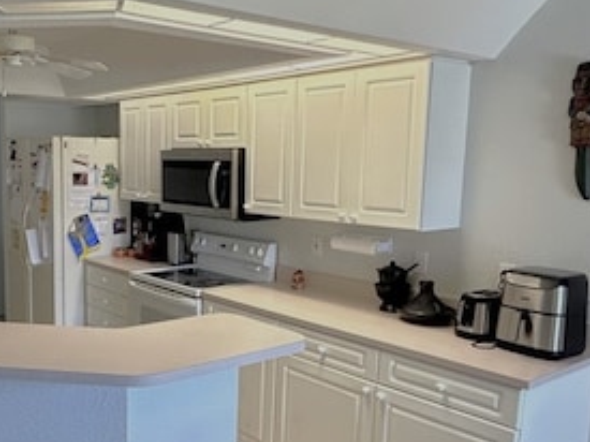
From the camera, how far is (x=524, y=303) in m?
2.79

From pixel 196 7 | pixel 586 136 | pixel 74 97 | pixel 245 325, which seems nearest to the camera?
pixel 196 7

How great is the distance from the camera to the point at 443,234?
345 centimetres

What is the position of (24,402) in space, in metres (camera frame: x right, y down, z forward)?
(-0.85, 0.57, 1.96)

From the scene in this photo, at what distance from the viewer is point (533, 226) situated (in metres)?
3.15

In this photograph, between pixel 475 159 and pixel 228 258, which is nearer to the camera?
pixel 475 159

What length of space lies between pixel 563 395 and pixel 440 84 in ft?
4.50

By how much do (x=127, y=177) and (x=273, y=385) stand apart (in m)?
2.11

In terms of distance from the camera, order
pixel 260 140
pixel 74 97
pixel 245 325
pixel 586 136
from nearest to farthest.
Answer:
pixel 245 325 → pixel 586 136 → pixel 260 140 → pixel 74 97

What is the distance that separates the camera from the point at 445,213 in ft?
10.8

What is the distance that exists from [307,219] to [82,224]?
1.84 meters

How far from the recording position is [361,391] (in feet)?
9.75

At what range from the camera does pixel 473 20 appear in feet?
9.50

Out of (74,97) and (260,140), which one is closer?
(260,140)

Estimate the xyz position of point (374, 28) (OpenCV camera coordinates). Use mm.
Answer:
(261, -682, 2598)

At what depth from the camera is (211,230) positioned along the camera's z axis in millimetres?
4585

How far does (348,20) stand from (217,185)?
1606mm

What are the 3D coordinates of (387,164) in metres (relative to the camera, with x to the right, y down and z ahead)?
(0.39, -0.25, 3.25)

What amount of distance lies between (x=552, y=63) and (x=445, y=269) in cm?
99

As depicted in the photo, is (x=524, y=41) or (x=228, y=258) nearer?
(x=524, y=41)

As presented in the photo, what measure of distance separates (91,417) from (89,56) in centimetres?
263

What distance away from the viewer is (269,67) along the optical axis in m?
3.45

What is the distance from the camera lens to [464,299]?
9.88ft
